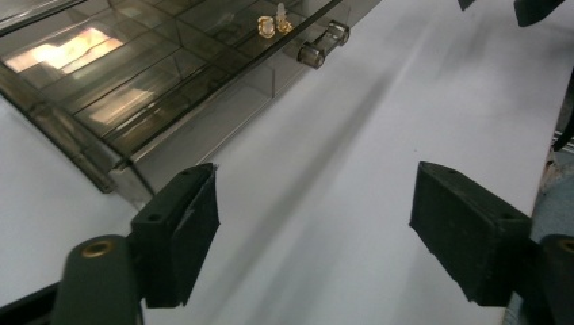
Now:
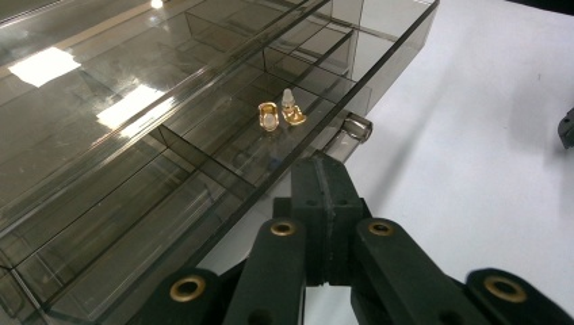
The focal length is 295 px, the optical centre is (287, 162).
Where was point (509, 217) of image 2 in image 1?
[430, 112]
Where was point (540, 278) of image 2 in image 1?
[446, 151]
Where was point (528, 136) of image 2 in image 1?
[456, 58]
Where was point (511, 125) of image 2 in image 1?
[443, 51]
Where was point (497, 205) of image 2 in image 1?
[422, 104]
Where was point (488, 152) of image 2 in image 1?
[420, 69]
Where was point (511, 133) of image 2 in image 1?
[442, 56]
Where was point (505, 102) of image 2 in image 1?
[442, 34]
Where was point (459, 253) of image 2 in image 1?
[385, 136]
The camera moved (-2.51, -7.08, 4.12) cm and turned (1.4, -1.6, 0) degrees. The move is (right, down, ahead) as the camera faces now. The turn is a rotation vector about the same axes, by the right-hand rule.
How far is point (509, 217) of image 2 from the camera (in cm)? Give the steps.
Match in image 1: (430, 112)
Lens distortion: small
With the camera's turn undone = (430, 112) rotated by (-1.4, 1.6, 0) degrees = (440, 119)
Disparity in y = 119 - 217 = -98 px
Pixels from centre = 119 - 162 = -43 px
Depth = (focal length · move down - pixels from centre · move ahead) / disparity = (295 · (-7.08) - (-43) · 4.12) / (-98) = (-2088.6 - (-177.16)) / (-98) = -1911.44 / (-98) = 19.5 cm
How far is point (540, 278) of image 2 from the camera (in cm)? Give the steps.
Match in image 1: (446, 151)
Lens distortion: small
With the camera's turn undone = (446, 151) rotated by (-1.4, 1.6, 0) degrees = (457, 158)
Disparity in y = 158 - 278 = -120 px
Pixels from centre = 158 - 162 = -4 px
Depth = (focal length · move down - pixels from centre · move ahead) / disparity = (295 · (-7.08) - (-4) · 4.12) / (-120) = (-2088.6 - (-16.48)) / (-120) = -2072.12 / (-120) = 17.3 cm
